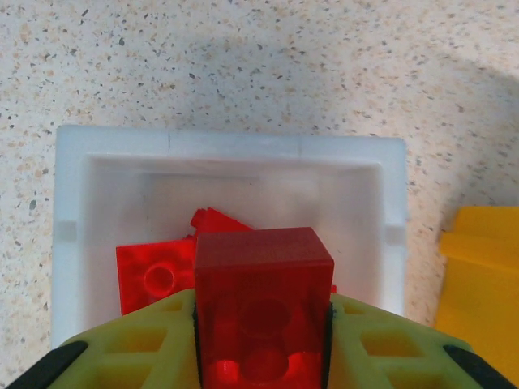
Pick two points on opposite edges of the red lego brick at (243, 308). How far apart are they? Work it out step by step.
Real size: about 3.1 cm
Opposite edges: (197, 308), (328, 308)
Size in pixels = 328 - 197 = 131 px
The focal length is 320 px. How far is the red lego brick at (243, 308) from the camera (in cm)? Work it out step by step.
Distance from the camera = focal length * real size / size in pixels = 320 * 3.1 / 131 = 7.6 cm
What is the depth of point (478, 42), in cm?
20.4
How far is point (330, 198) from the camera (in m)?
0.187
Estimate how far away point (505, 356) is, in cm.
13.7
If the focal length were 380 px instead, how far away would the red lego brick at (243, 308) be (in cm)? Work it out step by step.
Distance from the camera = focal length * real size / size in pixels = 380 * 3.1 / 131 = 9.0 cm
